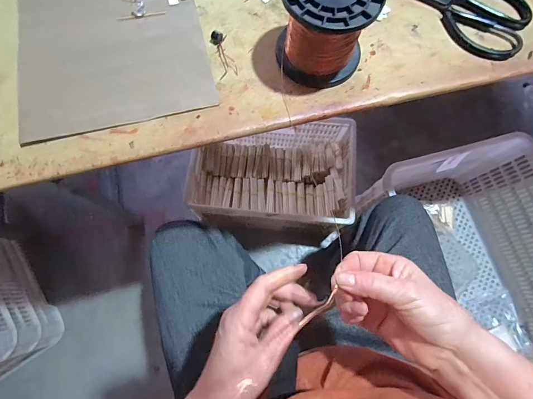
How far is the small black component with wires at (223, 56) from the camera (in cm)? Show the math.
Endpoints: (213, 30), (224, 76)
Actual size ≈ 5.5 cm
Apparent size = √((224 − 213)² + (76 − 30)²) = 47 px
Focal length ≈ 330 px
Distance from the camera = focal length × actual size / apparent size = 330 × 5.5 / 47 = 38.6 cm
